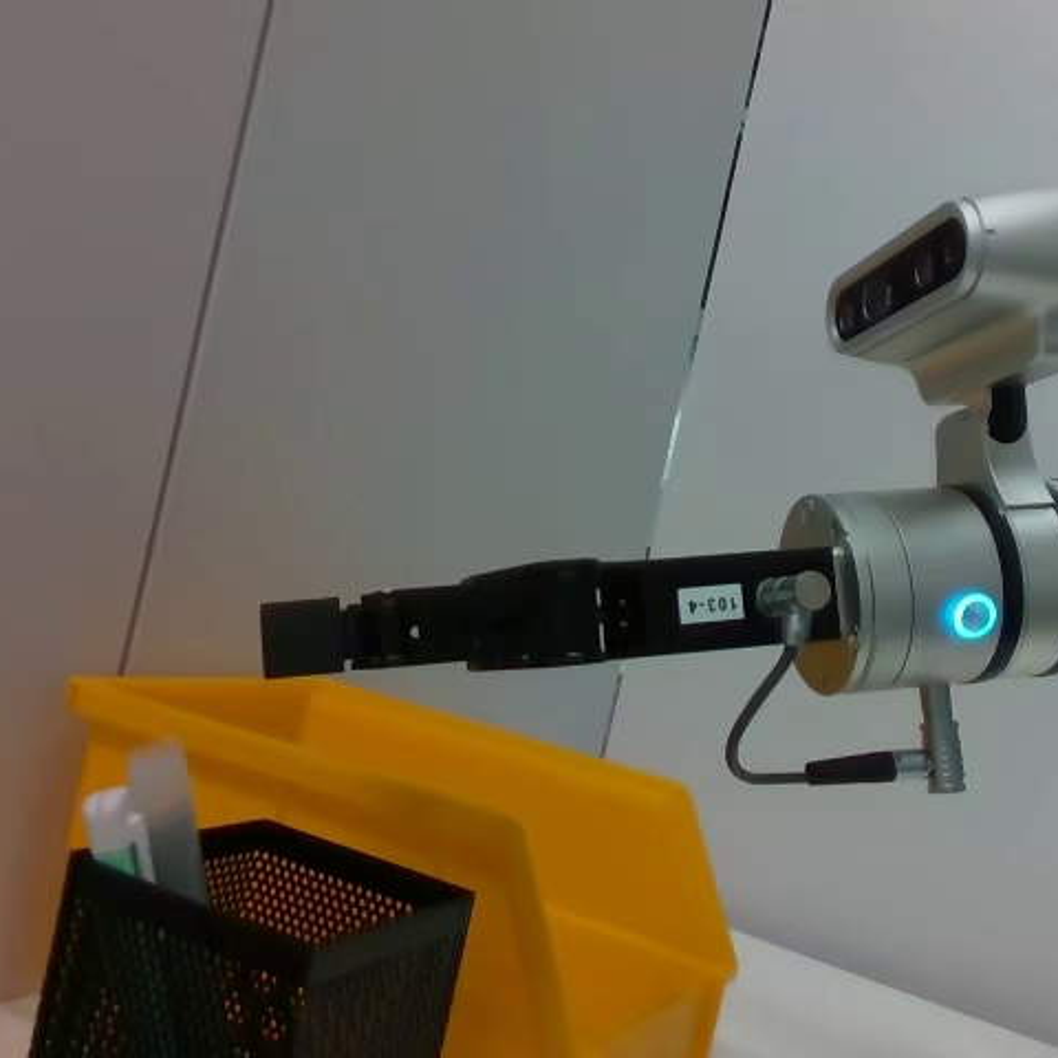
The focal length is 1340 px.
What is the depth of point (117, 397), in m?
0.478
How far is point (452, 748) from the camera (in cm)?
55.0
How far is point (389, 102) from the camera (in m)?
0.573
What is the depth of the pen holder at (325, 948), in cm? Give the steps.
True span: about 9.6 cm
Opposite edges: (56, 940), (463, 940)
Span in pixels = 463 - 56 = 407 px
Distance = focal length * true span / span in pixels = 1340 * 9.6 / 407 = 31.6 cm
